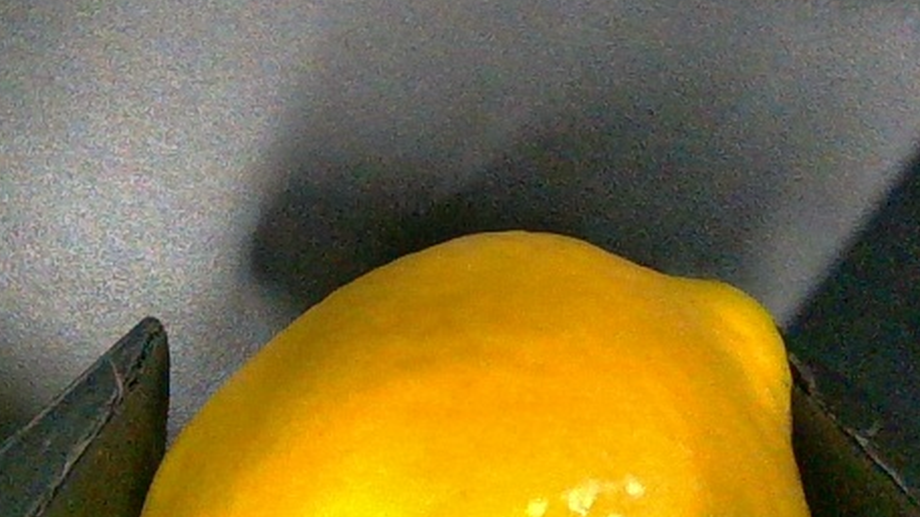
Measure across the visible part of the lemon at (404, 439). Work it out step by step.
True size ≈ 6.0 cm
Opposite edges: (178, 439), (789, 439)
Apparent size = 789 − 178 = 611 px
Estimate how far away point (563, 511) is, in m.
0.06
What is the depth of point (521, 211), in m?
0.11
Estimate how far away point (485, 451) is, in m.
0.06
